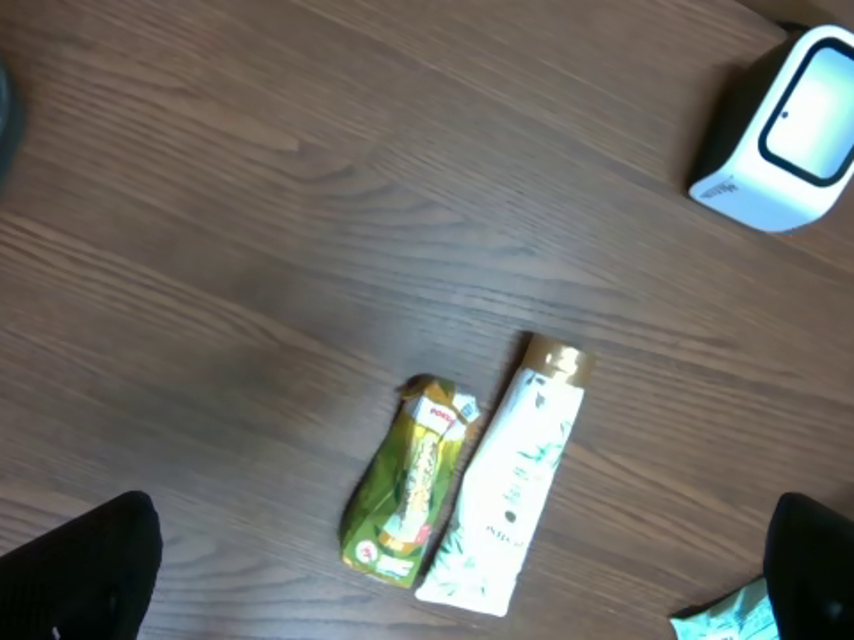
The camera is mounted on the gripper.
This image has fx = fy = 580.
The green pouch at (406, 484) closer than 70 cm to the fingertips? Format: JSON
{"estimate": true}
